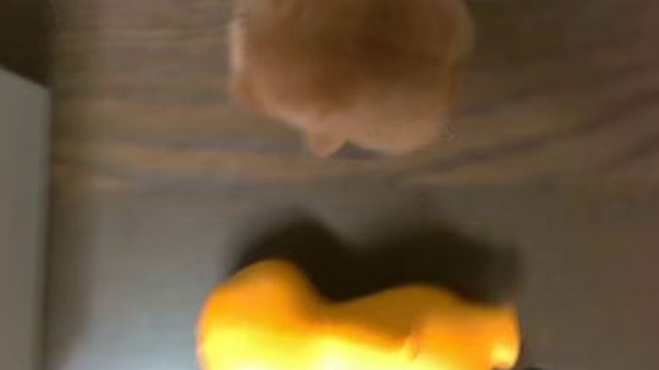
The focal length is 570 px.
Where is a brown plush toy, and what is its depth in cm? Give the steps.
Pixel: (349, 27)
Edges: (231, 49), (463, 66)
Size in pixels = √((463 - 231)² + (66 - 49)²) = 233 px
Actual size ≈ 9.8 cm
Depth = focal length · actual size / size in pixels = 570 · 9.8 / 233 = 24.0 cm
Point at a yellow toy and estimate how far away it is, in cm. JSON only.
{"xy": [381, 358], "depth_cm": 23.4}
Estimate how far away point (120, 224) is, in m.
0.32
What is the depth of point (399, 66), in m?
0.23
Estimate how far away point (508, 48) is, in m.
0.29
